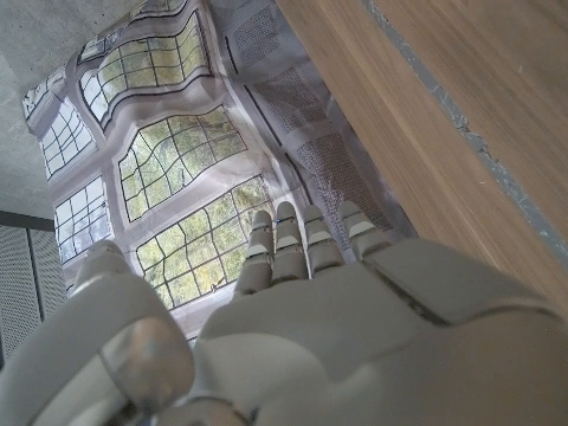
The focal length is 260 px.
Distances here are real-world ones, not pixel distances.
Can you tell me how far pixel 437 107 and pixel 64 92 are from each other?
36.18 inches

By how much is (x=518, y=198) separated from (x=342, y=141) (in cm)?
33.6

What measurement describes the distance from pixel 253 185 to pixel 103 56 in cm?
57.5

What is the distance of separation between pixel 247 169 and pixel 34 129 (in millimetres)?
805

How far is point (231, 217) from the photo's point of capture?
51.6cm

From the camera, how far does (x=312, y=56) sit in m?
0.60

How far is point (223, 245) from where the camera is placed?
51.2 cm

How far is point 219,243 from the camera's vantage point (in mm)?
514

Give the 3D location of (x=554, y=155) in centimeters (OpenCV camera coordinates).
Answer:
(18.5, -3.6, 21.9)

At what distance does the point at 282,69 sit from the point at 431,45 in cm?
43.1

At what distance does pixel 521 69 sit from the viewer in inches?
8.29

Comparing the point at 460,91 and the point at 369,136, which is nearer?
the point at 460,91

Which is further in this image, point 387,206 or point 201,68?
point 201,68

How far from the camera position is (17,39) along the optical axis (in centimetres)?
68.5

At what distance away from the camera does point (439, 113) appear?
1.016 ft

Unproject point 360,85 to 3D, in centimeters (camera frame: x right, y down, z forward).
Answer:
(11.8, -18.7, 45.5)

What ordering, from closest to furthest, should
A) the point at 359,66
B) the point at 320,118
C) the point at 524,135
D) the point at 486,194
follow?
the point at 524,135
the point at 486,194
the point at 359,66
the point at 320,118

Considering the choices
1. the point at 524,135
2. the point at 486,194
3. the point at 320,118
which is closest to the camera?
the point at 524,135

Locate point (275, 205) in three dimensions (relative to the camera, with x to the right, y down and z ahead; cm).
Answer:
(-2.0, -1.3, 50.7)

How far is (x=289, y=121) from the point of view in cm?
56.9

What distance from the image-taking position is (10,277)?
1.08 metres

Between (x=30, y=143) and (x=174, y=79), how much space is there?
0.84 m

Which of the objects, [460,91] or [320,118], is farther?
[320,118]
